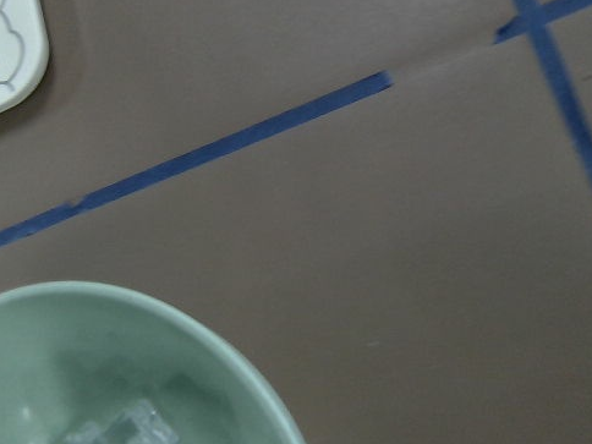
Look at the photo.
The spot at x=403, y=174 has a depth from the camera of 11.3 inches.
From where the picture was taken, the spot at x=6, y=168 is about 13.7 inches away.
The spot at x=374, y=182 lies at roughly 11.4 inches from the camera.
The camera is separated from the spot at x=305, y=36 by 12.2 inches.
